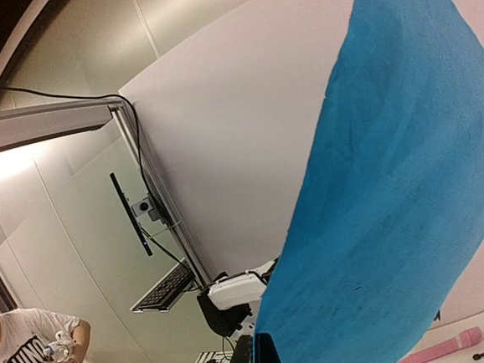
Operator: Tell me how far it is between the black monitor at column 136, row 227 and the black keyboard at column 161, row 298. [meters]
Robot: Looks like 0.302 metres.
